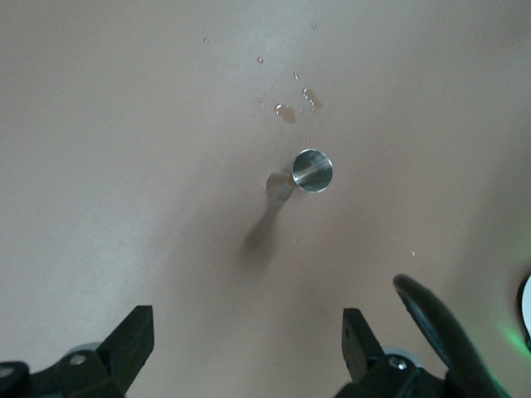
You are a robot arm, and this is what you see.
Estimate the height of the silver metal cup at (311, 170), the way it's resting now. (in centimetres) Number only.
11.2
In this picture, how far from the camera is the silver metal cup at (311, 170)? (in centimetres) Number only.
37.2
